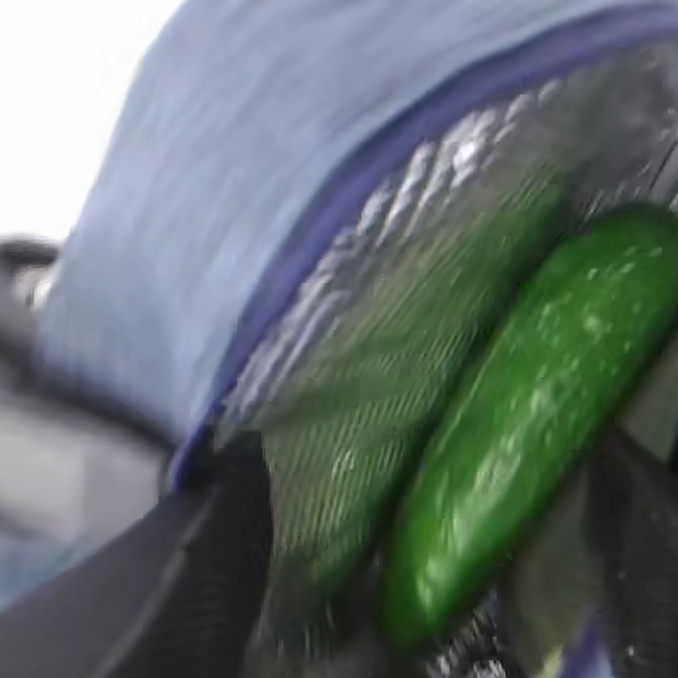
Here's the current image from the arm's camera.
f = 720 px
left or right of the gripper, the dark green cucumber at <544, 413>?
Right!

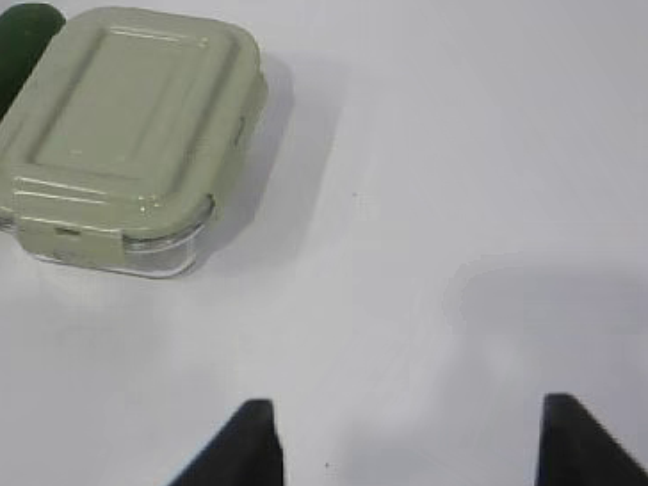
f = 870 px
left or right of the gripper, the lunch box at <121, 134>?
Left!

